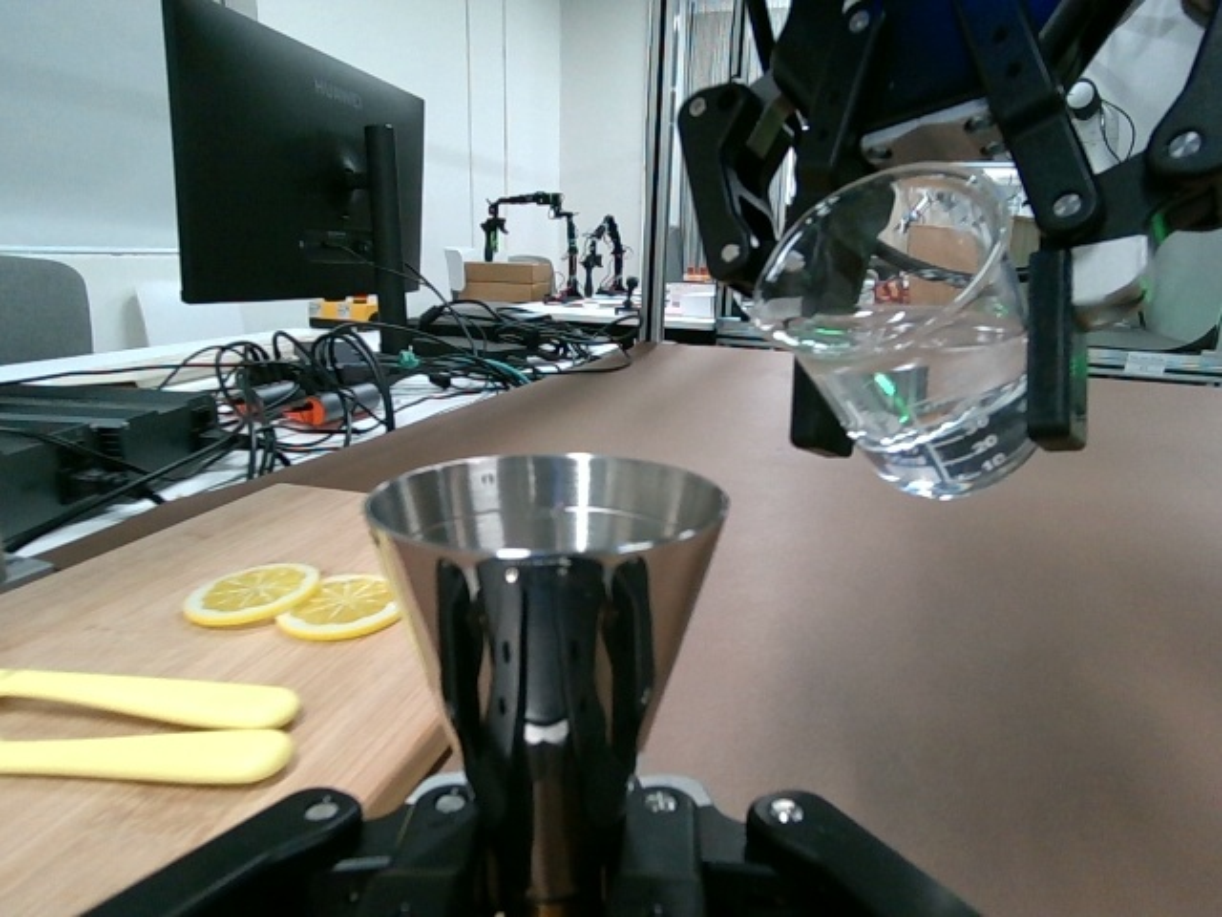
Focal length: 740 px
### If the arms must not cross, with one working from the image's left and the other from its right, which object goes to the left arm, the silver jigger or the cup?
The silver jigger.

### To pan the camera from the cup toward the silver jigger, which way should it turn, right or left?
Left.

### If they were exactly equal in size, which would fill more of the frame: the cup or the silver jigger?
The silver jigger.

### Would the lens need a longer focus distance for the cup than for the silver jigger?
Yes.

